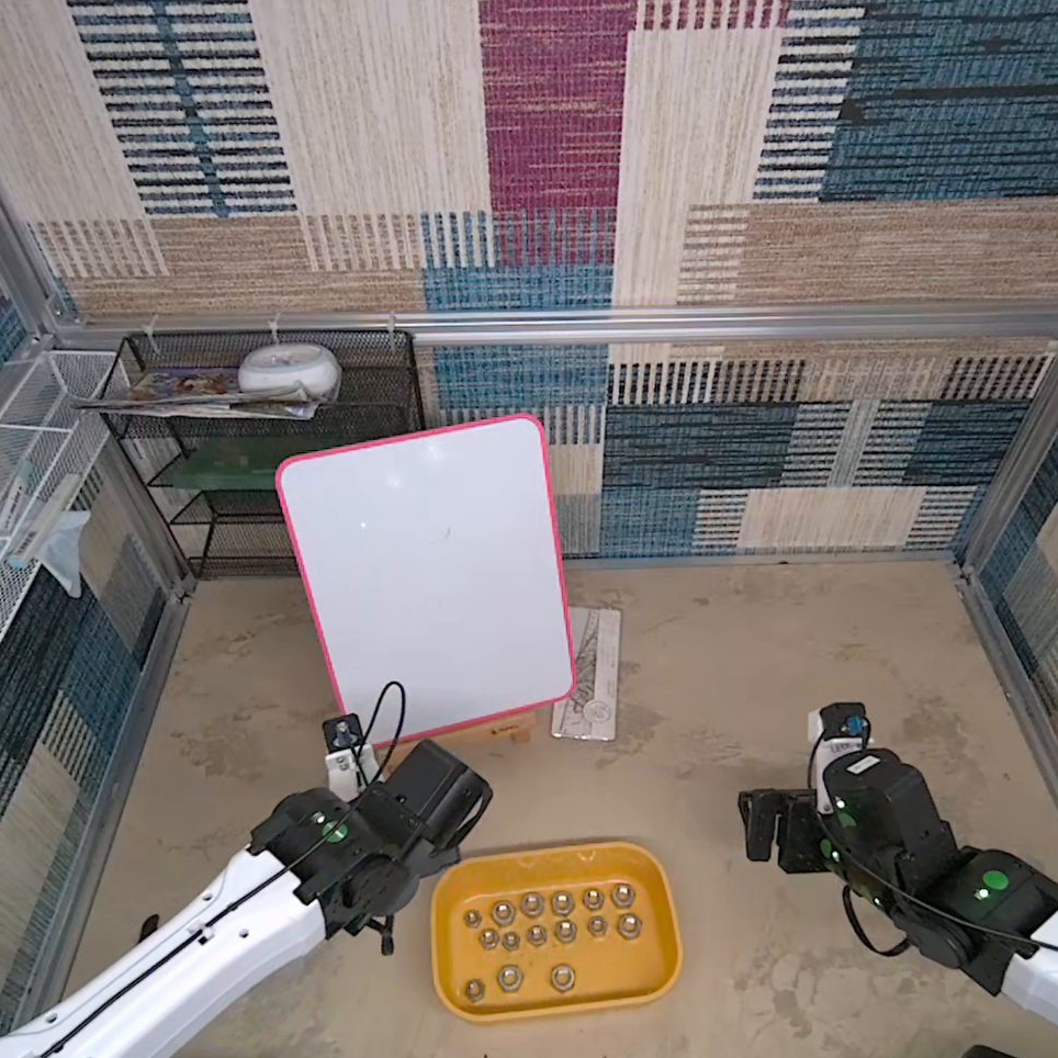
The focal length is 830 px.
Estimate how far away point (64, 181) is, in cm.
83.7
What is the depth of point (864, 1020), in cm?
83.3
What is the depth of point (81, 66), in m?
0.759
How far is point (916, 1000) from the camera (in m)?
0.844
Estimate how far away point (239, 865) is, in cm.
50.4
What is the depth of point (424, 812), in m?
0.581
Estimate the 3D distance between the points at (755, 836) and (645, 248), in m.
0.629
